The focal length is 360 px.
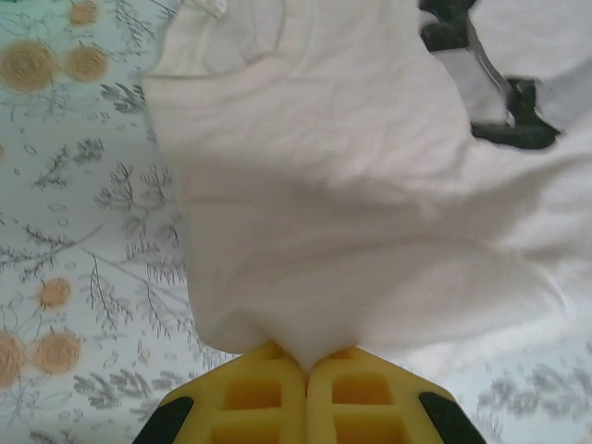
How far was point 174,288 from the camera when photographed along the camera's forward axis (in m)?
0.25

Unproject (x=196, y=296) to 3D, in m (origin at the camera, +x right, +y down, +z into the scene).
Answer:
(-0.066, 0.047, 0.230)

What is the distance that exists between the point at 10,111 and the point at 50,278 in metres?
0.12

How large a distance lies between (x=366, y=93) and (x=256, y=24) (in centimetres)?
9.9

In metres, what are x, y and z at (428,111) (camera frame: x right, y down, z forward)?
(0.100, -0.086, 0.277)

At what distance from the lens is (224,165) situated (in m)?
0.25

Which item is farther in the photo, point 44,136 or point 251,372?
point 44,136

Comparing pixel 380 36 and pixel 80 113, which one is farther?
pixel 380 36

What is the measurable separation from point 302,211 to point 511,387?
0.653 feet

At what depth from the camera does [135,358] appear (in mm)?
240

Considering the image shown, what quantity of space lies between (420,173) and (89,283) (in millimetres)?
246

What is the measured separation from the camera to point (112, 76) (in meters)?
0.26

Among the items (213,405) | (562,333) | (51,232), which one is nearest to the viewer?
(213,405)

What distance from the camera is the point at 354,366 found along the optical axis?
0.07 metres

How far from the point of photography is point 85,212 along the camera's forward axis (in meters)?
0.25

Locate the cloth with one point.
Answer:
[305, 277]

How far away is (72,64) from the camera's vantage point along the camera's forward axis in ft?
0.84

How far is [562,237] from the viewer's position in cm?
26.8
